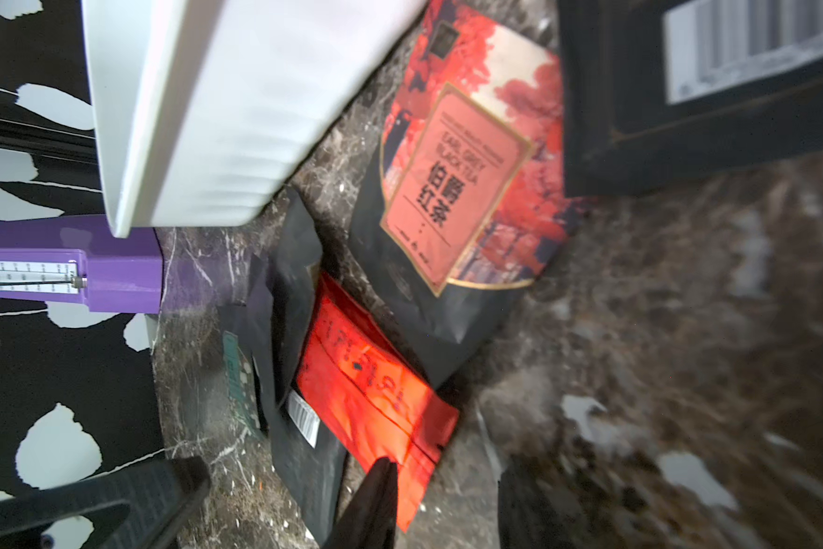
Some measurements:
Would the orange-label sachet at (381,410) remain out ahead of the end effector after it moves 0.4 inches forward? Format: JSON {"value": true}
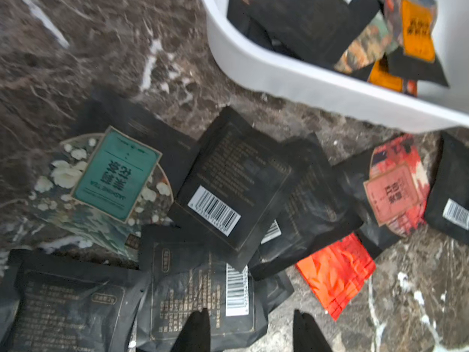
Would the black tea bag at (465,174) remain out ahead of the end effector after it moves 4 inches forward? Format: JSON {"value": true}
